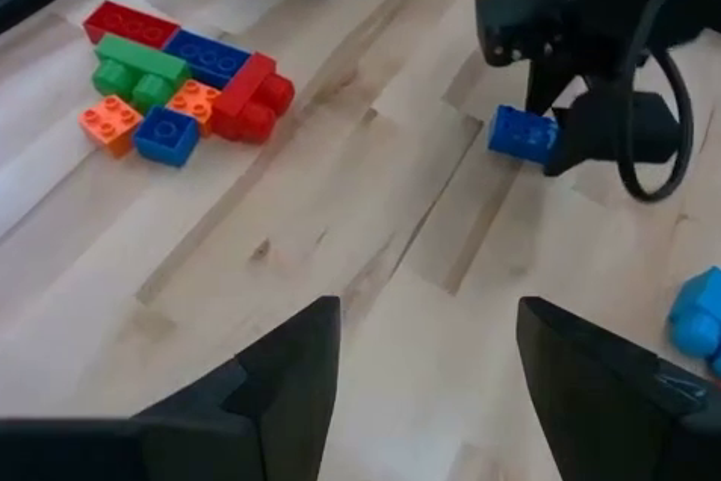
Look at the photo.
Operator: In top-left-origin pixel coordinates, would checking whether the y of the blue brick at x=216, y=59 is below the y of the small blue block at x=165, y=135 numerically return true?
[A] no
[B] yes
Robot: [B] yes
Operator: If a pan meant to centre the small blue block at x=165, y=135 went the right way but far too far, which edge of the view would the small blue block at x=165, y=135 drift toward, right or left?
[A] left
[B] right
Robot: [B] right
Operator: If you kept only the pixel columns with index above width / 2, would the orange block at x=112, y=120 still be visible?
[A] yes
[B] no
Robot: [B] no
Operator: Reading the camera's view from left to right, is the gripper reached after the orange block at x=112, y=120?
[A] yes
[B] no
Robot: [A] yes
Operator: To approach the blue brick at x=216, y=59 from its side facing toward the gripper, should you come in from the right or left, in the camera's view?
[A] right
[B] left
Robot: [A] right
